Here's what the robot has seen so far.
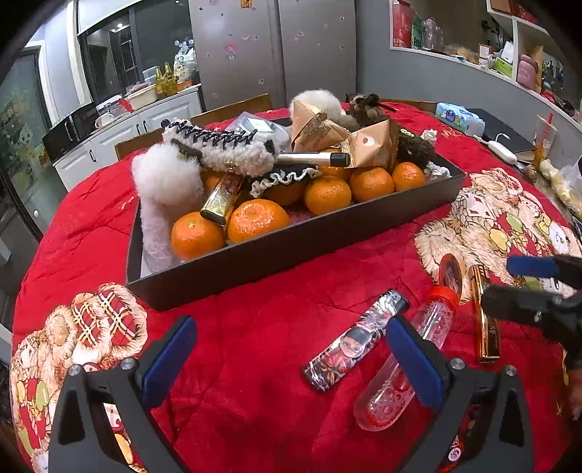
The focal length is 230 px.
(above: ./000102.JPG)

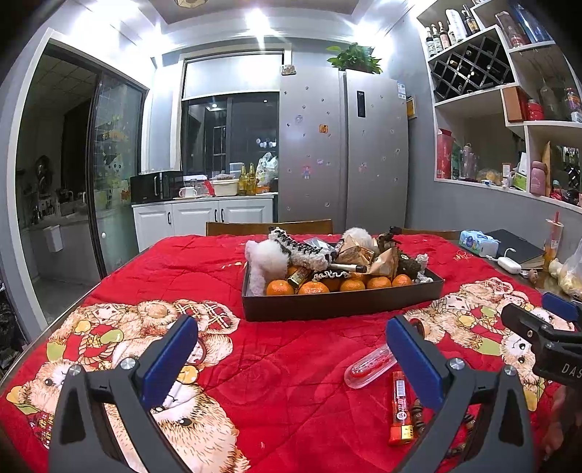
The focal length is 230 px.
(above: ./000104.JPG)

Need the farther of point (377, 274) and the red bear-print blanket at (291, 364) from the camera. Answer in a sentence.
My answer is point (377, 274).
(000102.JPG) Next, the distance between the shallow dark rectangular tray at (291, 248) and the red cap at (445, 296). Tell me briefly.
Close to 10.2 cm.
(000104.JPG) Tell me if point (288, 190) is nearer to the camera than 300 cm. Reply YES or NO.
YES
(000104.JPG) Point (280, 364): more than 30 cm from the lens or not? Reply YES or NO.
NO
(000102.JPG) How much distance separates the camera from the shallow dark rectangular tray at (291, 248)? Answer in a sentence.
The shallow dark rectangular tray at (291, 248) sits about 14.1 cm away.
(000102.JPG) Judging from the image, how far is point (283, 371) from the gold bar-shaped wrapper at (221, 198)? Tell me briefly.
Close to 11.8 cm.
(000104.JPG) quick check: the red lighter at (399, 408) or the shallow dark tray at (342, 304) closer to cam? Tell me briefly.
Closer: the red lighter
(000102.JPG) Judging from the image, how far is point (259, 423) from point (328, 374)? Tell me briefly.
4.7 cm
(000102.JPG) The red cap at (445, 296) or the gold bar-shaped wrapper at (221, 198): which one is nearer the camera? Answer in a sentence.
The red cap is in front.
